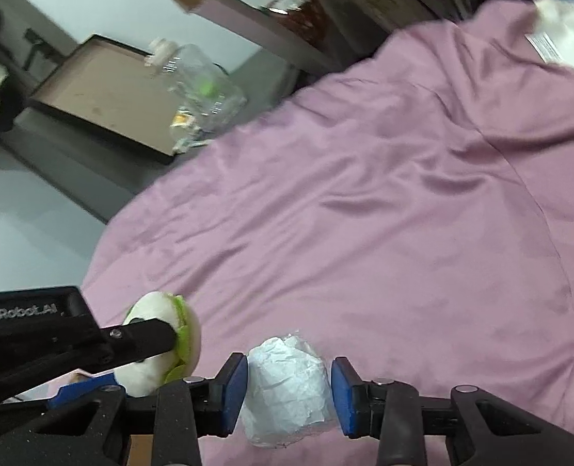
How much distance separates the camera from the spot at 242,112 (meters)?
0.700 meters

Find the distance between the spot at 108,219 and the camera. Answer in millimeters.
1684 millimeters

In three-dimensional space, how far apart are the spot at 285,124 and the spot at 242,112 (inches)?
11.2 inches

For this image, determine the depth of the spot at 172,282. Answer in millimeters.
437 millimeters

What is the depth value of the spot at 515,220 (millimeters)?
204 millimeters

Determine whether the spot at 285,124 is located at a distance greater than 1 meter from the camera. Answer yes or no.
no

